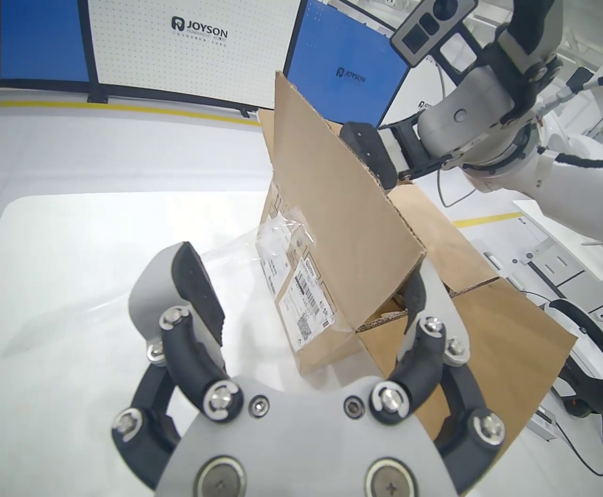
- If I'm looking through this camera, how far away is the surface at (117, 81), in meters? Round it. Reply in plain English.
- The distance from the camera to the surface at (117, 81) is 1.6 m.
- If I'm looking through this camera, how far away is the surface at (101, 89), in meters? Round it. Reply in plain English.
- The distance from the camera to the surface at (101, 89) is 1.6 m.
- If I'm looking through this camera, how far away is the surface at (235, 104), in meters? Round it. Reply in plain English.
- The distance from the camera to the surface at (235, 104) is 2.2 m.
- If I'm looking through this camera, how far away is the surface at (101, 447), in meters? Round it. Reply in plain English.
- The distance from the camera to the surface at (101, 447) is 0.2 m.
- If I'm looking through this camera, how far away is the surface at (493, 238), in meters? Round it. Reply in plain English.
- The distance from the camera to the surface at (493, 238) is 2.5 m.
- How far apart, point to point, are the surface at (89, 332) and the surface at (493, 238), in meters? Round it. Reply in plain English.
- The surface at (89, 332) and the surface at (493, 238) are 3.3 m apart.
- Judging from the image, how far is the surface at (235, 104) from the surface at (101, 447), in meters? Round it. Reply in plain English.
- As the crow flies, the surface at (235, 104) to the surface at (101, 447) is 2.6 m.
